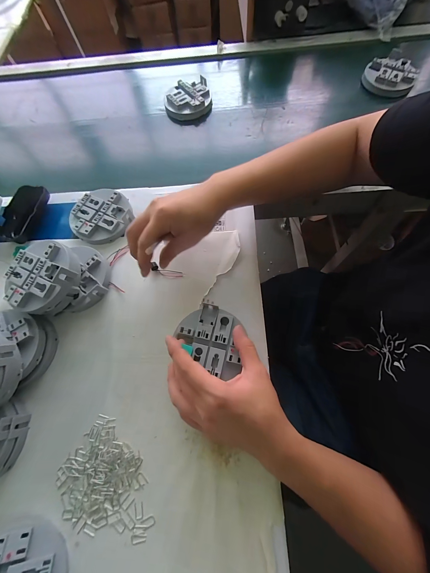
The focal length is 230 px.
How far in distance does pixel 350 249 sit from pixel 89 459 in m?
0.672

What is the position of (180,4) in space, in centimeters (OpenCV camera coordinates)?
(-25.0, -203.4, 166.5)

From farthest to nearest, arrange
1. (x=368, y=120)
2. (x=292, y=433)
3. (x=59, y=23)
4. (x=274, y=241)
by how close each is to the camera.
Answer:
(x=59, y=23)
(x=274, y=241)
(x=368, y=120)
(x=292, y=433)

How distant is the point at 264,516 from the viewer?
256mm

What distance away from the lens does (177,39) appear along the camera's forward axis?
185.9 cm

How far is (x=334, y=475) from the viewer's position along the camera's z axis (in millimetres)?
240

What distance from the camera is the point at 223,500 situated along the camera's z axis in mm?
265

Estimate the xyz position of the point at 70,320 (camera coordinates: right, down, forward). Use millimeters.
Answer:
(-217, 52, 347)

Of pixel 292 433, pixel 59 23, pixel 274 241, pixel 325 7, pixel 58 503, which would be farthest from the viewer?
pixel 59 23

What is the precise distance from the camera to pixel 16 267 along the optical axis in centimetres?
32.3

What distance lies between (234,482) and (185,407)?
0.351 feet

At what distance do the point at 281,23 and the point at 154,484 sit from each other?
3.096 ft

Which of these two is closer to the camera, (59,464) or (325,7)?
(59,464)

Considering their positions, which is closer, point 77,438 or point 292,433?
point 292,433

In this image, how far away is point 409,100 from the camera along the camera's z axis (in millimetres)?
254

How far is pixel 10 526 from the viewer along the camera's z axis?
0.857 feet

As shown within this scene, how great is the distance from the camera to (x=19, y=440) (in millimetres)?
288

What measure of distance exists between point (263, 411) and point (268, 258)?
3.466 feet

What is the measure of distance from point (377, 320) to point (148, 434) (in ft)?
1.039

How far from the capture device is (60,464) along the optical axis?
11.16 inches

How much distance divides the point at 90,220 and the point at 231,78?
51.2 centimetres

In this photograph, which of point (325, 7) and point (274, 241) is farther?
point (274, 241)

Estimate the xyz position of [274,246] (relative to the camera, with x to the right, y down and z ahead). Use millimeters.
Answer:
(320, -214, 1232)
